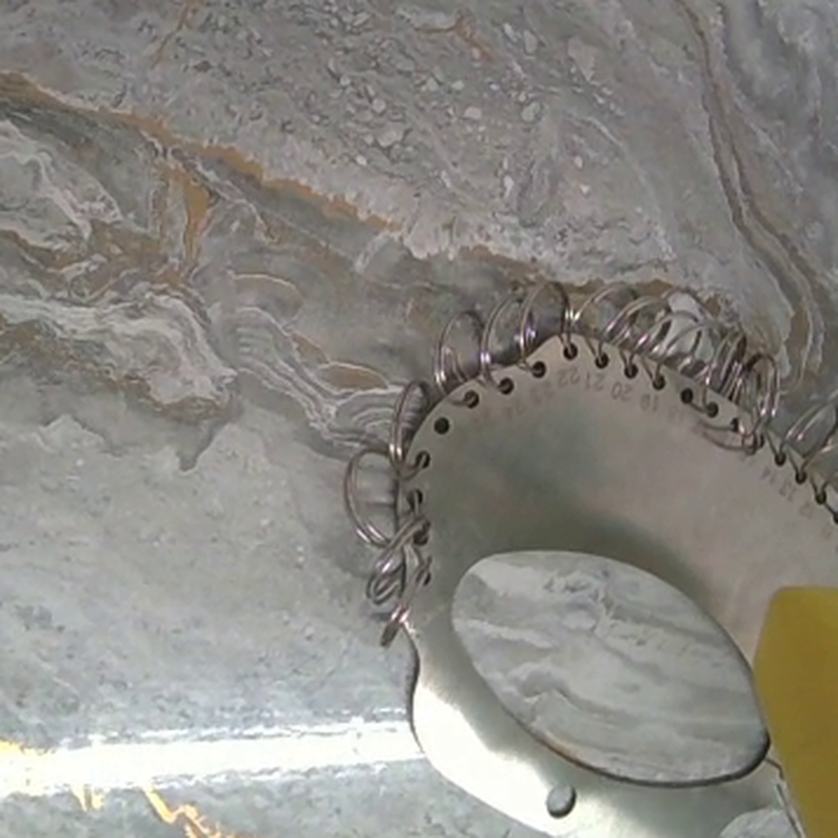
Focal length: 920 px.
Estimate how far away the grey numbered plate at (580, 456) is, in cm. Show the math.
True size ~ 11.8 cm
Opposite edges: (493, 804), (709, 397)
Size in pixels = sqrt((709 - 493)**2 + (804 - 397)**2) = 461 px
Distance from the camera = focal length * true size / size in pixels = 920 * 11.8 / 461 = 23.5 cm
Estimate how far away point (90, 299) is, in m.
0.19
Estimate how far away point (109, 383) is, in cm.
19.2
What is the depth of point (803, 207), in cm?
25.4
